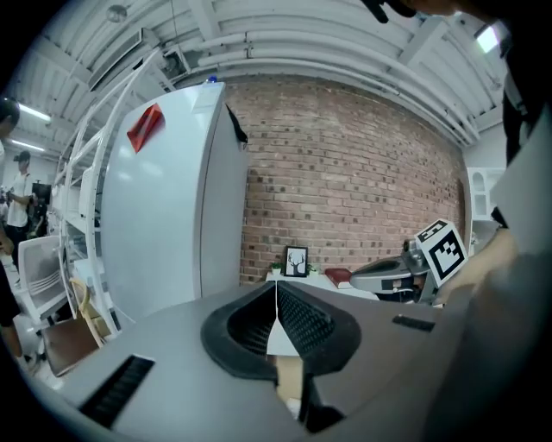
Pixel (172, 150) is at a depth of twenty-seven centimetres.
Pixel (367, 197) sits eighty-seven centimetres from the camera.
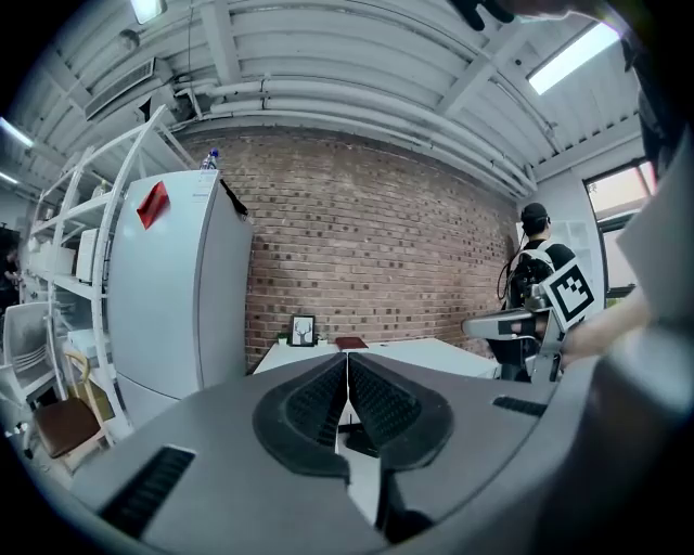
Pixel (267, 138) is at a depth of one hundred eight centimetres.
Pixel (453, 300) sits one hundred thirty-two centimetres from the camera.
